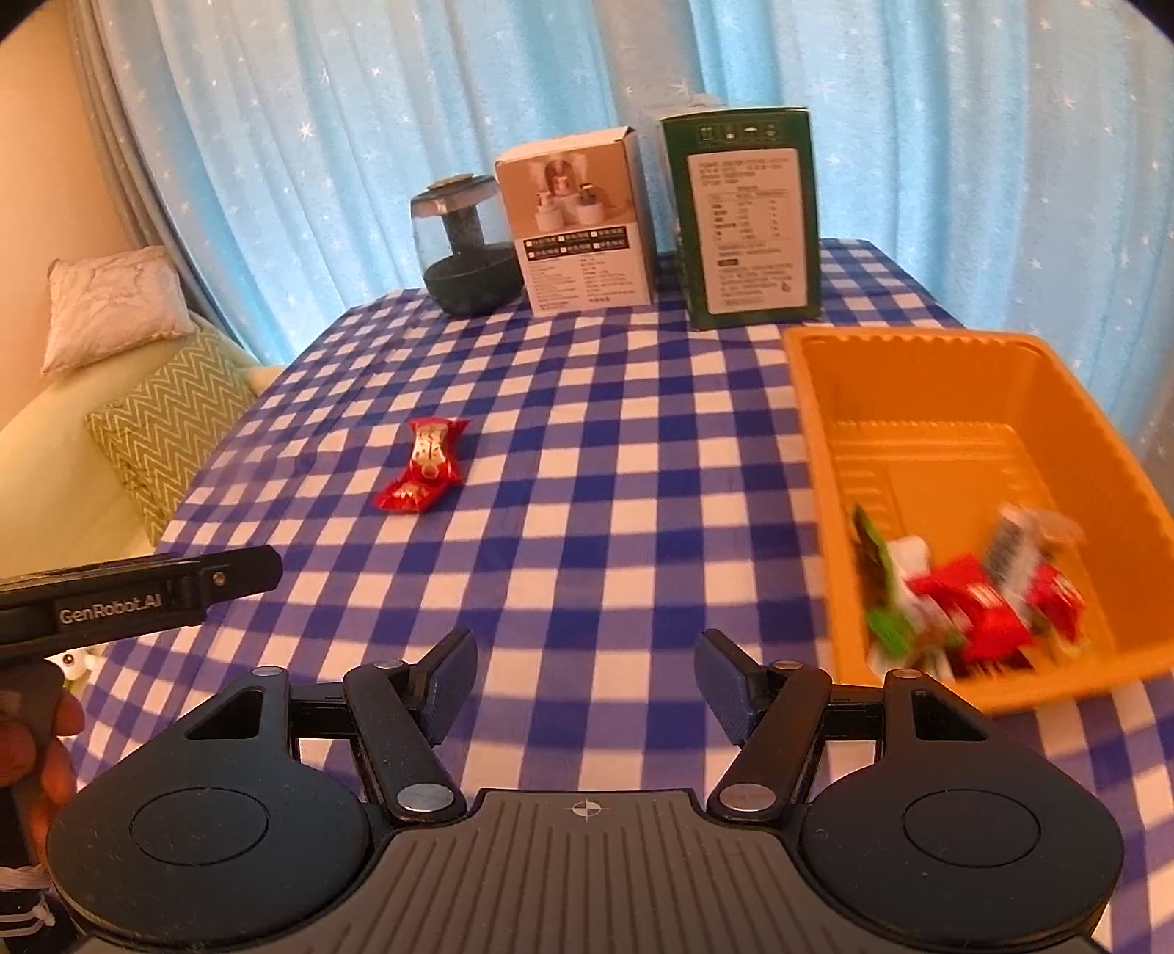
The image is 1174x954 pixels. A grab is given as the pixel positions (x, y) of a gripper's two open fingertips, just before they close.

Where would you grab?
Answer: [[404, 456], [472, 454]]

